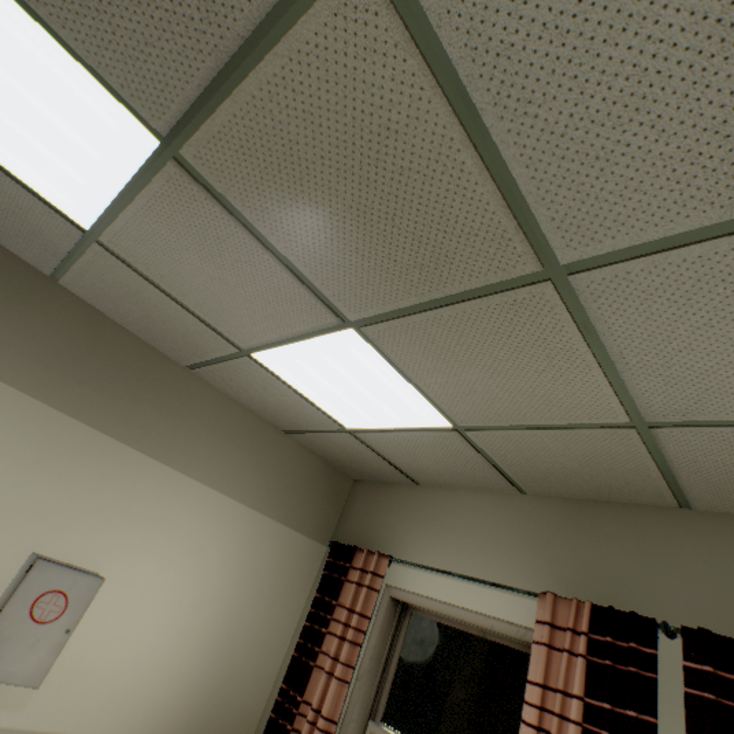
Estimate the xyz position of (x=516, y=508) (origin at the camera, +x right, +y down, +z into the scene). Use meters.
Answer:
(1.11, 1.05, 3.16)

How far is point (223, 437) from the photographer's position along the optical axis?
143 inches

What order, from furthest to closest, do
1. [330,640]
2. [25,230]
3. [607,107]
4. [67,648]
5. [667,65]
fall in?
[330,640] > [67,648] > [25,230] > [607,107] > [667,65]

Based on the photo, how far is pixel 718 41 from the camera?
2.69ft

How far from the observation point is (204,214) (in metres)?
1.84

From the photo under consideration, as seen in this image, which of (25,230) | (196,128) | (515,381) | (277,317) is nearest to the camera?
(196,128)

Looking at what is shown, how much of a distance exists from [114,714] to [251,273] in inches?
119

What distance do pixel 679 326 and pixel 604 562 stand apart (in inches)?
71.9

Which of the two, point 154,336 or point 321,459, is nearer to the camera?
point 154,336

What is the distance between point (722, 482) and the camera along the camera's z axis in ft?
6.82

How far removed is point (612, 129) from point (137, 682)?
396cm

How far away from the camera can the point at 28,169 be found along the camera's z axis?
204 cm

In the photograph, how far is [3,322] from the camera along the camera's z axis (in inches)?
109

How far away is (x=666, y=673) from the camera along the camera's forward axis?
2115 millimetres

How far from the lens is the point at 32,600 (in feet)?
8.34

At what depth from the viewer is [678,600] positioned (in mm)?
2248

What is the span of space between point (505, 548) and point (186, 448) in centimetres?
247

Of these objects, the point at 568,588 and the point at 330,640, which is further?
the point at 330,640

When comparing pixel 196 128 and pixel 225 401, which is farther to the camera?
pixel 225 401

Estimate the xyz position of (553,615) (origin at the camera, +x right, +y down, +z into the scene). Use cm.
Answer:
(109, 145, 247)

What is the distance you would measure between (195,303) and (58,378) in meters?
1.16

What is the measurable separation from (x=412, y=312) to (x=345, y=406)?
1243 millimetres

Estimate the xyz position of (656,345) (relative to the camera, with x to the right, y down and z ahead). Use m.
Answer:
(1.04, -0.07, 1.51)
